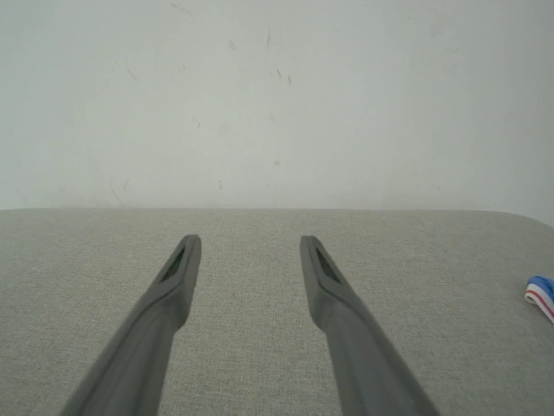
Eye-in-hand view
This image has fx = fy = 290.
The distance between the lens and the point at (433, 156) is 0.573 m.
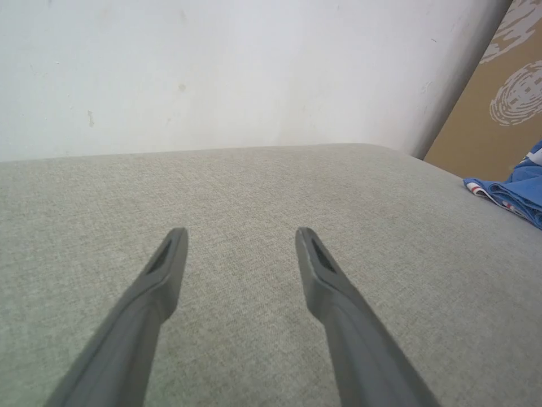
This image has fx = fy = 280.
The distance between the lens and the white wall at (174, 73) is 0.388 m.
